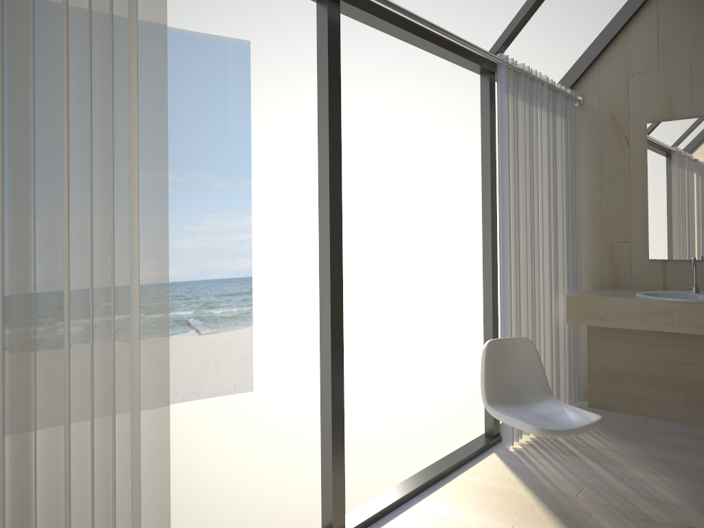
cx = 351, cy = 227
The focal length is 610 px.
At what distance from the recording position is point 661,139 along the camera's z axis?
3.85 m

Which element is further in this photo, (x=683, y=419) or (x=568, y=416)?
(x=683, y=419)

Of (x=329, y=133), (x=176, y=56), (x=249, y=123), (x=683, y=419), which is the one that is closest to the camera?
(x=329, y=133)

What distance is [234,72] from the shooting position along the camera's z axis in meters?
13.5

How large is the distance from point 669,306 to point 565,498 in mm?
1322

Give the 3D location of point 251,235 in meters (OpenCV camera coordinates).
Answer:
(-2.25, 0.18, 13.62)

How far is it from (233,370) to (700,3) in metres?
11.6

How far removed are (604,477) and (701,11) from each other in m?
2.82

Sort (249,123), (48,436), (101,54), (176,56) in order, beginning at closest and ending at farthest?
(48,436), (101,54), (176,56), (249,123)

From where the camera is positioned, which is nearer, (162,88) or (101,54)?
(101,54)

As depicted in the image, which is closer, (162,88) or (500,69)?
(162,88)

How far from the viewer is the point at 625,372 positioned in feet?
12.7

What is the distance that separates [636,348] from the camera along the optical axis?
383 cm

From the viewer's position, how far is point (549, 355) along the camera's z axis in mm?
3628

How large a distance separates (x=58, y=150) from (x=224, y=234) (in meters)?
12.1

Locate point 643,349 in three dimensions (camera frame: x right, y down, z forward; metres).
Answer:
(1.82, 0.76, 3.81)

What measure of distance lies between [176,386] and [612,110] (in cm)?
1095

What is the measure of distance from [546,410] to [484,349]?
365mm

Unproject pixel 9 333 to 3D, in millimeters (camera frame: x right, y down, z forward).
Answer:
(-738, 227, 1310)

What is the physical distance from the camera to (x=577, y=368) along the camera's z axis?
13.2 ft

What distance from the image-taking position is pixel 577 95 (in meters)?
4.11

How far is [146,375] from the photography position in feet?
5.06

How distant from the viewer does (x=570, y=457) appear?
10.3 feet
